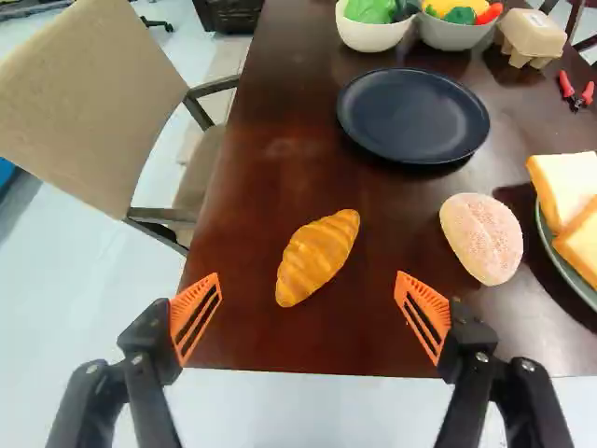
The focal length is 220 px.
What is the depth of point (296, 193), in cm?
33.0
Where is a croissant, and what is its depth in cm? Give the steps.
Location: (319, 259)
Edges: (284, 307), (341, 210)
Size in the image = sqrt((341 - 284)**2 + (307 - 210)**2) = 113 px
True size ~ 13.4 cm
Depth = focal length * true size / size in the image = 220 * 13.4 / 113 = 26.1 cm
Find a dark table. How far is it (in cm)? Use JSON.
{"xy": [279, 149], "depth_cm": 37.1}
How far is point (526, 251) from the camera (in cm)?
28.0
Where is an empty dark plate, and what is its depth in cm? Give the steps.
Location: (413, 113)
Edges: (338, 117), (489, 117)
Size in the image = 489 - 338 = 151 px
True size ~ 26.0 cm
Depth = focal length * true size / size in the image = 220 * 26.0 / 151 = 37.9 cm
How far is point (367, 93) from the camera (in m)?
0.420
